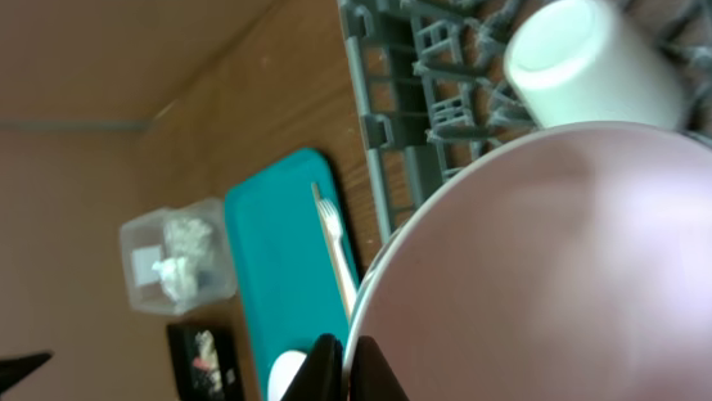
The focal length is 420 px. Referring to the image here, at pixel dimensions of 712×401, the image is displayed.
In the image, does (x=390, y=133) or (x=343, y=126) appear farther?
(x=343, y=126)

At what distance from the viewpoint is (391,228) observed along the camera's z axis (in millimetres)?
348

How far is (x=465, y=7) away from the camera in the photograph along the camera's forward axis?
0.361 meters

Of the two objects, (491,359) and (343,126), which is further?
(343,126)

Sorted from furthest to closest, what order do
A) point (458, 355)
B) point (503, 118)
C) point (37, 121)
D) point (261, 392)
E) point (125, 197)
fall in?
point (125, 197), point (37, 121), point (261, 392), point (503, 118), point (458, 355)

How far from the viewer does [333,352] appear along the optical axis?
3.19 inches

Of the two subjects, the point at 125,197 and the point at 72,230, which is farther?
the point at 125,197

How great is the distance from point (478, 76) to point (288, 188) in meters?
0.336

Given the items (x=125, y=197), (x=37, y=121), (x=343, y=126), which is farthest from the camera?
(x=125, y=197)

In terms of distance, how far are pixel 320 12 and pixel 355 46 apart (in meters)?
0.214

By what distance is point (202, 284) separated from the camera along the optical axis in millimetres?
792

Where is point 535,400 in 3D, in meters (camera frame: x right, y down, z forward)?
(0.056, 0.062, 0.129)

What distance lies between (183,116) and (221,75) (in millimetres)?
192

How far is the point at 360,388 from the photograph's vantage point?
68 millimetres

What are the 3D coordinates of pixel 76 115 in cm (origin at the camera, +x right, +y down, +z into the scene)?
(-62.9, -19.2, 91.5)

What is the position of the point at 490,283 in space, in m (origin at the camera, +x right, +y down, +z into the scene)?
(0.039, 0.024, 0.123)

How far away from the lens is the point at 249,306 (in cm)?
72.7

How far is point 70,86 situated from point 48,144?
0.332 metres

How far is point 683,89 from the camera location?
24.3 cm

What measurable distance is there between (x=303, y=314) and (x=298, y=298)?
2.4 centimetres

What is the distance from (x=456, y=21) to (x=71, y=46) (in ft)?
1.882

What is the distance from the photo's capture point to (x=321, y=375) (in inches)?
2.81

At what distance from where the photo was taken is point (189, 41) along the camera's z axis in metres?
0.656
